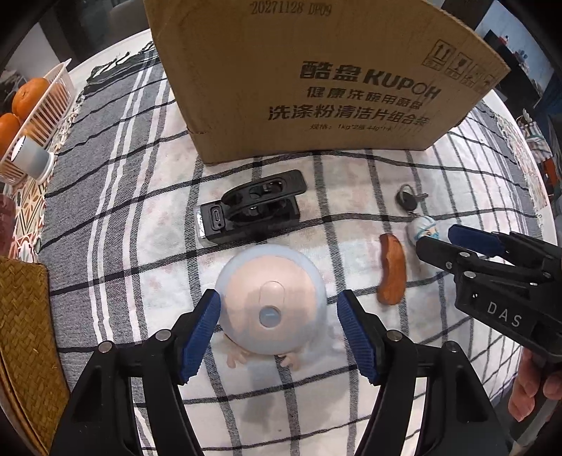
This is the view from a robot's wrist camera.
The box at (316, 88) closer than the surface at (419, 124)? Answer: Yes
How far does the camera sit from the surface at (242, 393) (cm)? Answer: 13.1
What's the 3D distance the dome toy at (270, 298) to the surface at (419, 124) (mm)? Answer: 182
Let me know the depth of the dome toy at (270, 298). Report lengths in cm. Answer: 11.7
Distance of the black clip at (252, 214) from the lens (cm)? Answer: 13.1
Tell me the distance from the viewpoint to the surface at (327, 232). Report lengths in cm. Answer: 16.2
